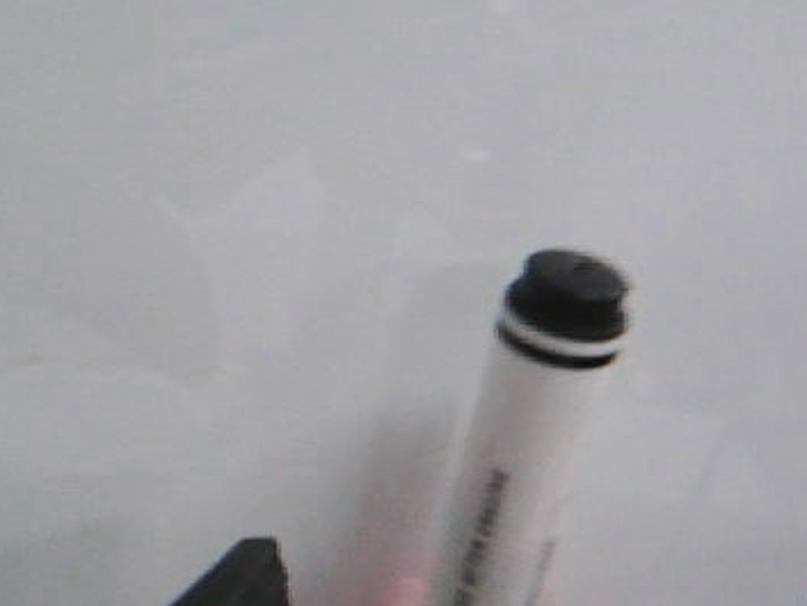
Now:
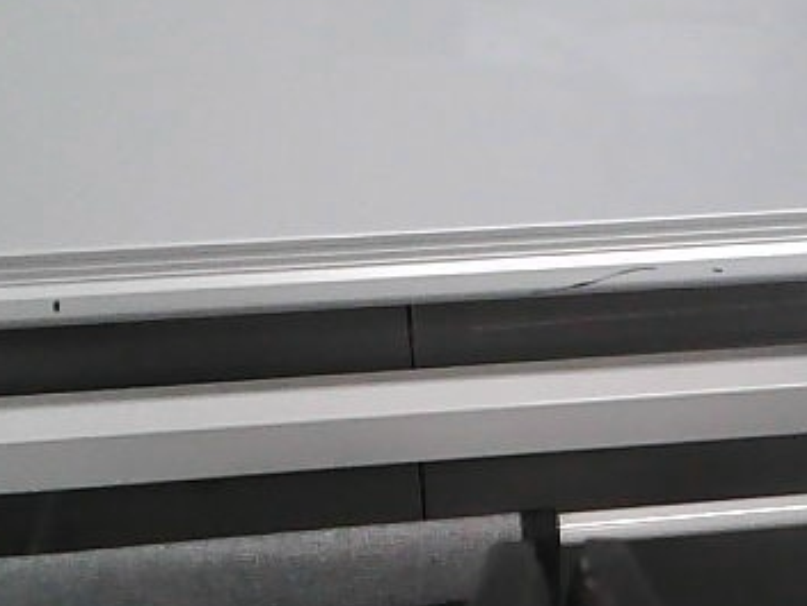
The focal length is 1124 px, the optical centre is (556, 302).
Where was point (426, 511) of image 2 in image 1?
out of view
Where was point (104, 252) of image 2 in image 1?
out of view
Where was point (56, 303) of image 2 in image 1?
out of view
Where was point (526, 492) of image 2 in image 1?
out of view
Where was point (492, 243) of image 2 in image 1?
out of view
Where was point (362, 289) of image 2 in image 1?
out of view
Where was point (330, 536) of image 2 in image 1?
out of view
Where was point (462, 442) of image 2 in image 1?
out of view
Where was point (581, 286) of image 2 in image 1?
out of view
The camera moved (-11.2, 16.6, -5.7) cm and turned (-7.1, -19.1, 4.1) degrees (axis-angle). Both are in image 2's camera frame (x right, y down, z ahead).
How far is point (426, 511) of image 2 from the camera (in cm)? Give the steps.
Match in image 1: out of view, so can't triangulate
Estimated depth ≈ 34.1 cm
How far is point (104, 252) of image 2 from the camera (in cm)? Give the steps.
Match in image 1: out of view, so can't triangulate
Estimated depth ≈ 27.5 cm
